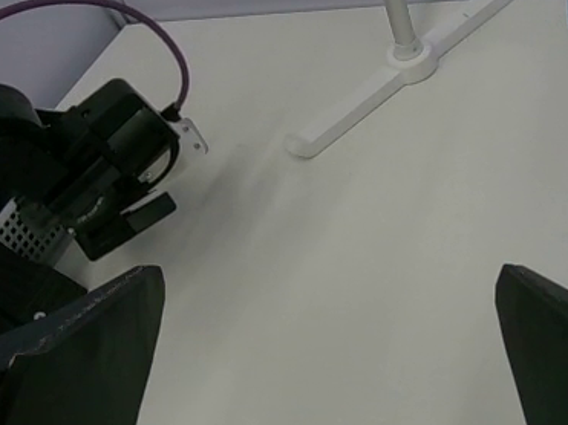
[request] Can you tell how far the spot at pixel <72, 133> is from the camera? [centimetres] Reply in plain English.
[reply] The spot at pixel <72, 133> lies at roughly 47.9 cm from the camera.
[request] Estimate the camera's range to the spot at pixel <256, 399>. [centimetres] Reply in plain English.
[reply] The range from the camera to the spot at pixel <256, 399> is 51.7 cm.
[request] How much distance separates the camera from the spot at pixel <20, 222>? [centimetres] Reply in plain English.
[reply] The distance between the lens and the spot at pixel <20, 222> is 67.8 cm.
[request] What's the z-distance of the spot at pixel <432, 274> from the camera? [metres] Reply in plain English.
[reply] The depth of the spot at pixel <432, 274> is 0.525 m.
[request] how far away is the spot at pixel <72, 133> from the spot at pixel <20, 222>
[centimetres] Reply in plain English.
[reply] As the crow flies, the spot at pixel <20, 222> to the spot at pixel <72, 133> is 24.4 cm.
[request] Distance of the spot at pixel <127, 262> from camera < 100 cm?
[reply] Yep
